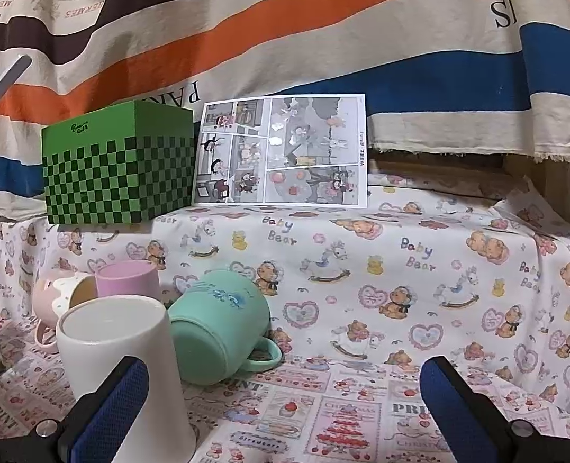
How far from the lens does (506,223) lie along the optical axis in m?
0.29

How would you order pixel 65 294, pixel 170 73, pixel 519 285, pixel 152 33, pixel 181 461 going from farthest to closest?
pixel 170 73, pixel 152 33, pixel 65 294, pixel 519 285, pixel 181 461

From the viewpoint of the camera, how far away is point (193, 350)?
25.9 centimetres

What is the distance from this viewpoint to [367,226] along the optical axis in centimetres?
29.5

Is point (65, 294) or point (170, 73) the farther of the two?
point (170, 73)

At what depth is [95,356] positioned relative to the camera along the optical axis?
0.14m

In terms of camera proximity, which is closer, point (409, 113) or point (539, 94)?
point (539, 94)

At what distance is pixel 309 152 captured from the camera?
408 millimetres

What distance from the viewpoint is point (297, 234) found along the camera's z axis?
0.31 meters

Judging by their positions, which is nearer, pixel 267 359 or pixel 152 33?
pixel 267 359

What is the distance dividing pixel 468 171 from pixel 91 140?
0.47m

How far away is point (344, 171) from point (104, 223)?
11.65 inches

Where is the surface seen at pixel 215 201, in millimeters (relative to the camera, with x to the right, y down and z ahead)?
(-91, -40, 420)

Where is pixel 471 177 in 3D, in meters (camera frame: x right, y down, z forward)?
(0.246, -0.077, 0.377)

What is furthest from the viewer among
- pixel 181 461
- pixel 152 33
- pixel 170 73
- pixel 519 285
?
pixel 170 73

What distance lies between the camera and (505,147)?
0.27 meters

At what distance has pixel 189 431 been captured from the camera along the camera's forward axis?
7.60 inches

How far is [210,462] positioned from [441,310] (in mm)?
248

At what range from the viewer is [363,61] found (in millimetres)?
372

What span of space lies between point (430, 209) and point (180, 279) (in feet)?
1.00

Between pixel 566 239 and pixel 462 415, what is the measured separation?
31.3 cm

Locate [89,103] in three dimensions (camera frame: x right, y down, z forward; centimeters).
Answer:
(-28.8, -19.8, 39.3)

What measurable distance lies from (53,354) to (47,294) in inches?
2.89
